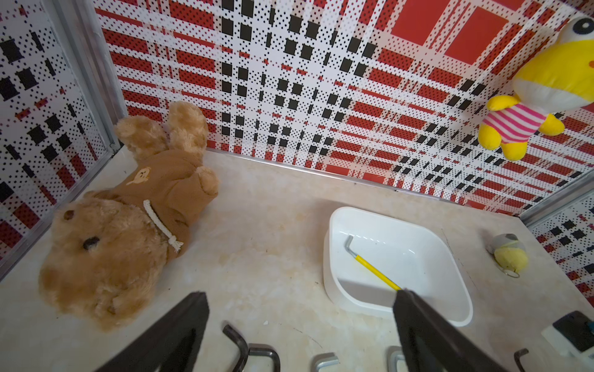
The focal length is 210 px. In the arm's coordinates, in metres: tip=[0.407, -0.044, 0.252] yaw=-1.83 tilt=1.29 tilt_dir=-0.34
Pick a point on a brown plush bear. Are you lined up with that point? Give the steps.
Brown plush bear: pixel (128, 218)
Spot straight below the gripper: below the picture
Error right in the picture ≈ -0.168 m
Error up in the picture ≈ 0.116 m
Picture right, in the arm's axes = (cos(yaw), sin(yaw)) = (cos(-1.83), sin(-1.83)) = (-0.256, -0.967)
Picture up, in the arm's axes = (-sin(yaw), cos(yaw)) = (0.967, -0.256)
Move = error right × picture right + error up × picture up = -0.168 × (-0.256, -0.967) + 0.116 × (0.967, -0.256) = (0.155, 0.133) m
New position = tip + move = (0.407, -0.044) + (0.155, 0.133) = (0.562, 0.089) m
Length of the move = √(0.155² + 0.133²) = 0.204 m
Lined up (within 0.02 m)? 0.204 ≥ 0.02, so no
